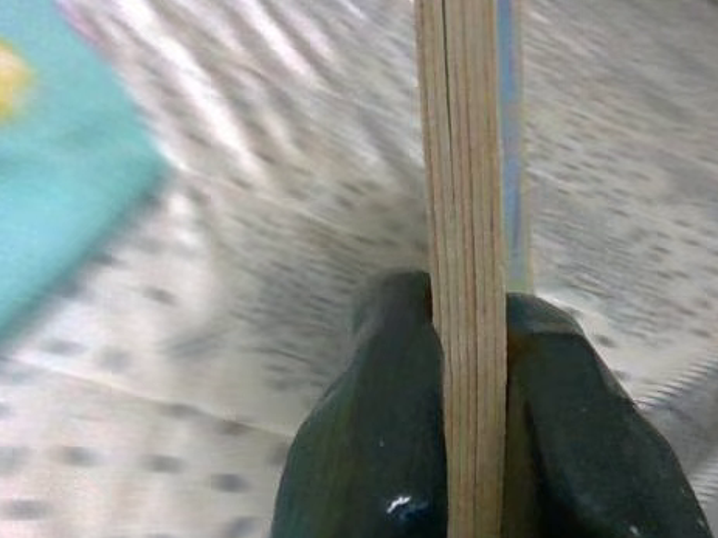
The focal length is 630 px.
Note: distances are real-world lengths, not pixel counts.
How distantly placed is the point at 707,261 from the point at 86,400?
0.984 ft

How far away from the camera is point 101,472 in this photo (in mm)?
162

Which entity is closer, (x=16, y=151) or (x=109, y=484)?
(x=109, y=484)

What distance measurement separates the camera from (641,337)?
262mm

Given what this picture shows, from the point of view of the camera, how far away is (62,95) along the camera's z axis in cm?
25.6

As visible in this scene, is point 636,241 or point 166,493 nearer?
point 166,493

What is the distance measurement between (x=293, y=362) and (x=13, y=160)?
0.383ft

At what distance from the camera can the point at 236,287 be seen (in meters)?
0.22

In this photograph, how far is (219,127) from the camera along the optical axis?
0.920 ft

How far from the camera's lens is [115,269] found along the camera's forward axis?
20.6 centimetres

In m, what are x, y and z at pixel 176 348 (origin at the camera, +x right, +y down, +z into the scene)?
(-0.054, 0.024, 0.194)

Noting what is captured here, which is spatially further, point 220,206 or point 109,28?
point 109,28

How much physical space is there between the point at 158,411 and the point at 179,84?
0.560ft

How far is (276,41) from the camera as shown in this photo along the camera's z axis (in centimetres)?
35.4

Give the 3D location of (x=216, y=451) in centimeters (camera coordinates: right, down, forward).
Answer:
(-3.8, 4.9, 17.4)

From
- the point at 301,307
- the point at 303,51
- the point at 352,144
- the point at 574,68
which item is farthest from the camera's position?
the point at 574,68

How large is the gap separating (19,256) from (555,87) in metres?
0.35

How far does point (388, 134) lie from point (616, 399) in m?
0.27

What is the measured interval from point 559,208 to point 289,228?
146 mm

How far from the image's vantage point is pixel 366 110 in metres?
0.33

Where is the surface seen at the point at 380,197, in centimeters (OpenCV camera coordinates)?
(1.0, -3.1, 27.9)

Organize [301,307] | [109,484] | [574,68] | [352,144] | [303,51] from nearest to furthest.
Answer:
[109,484]
[301,307]
[352,144]
[303,51]
[574,68]

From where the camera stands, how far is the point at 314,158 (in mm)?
285
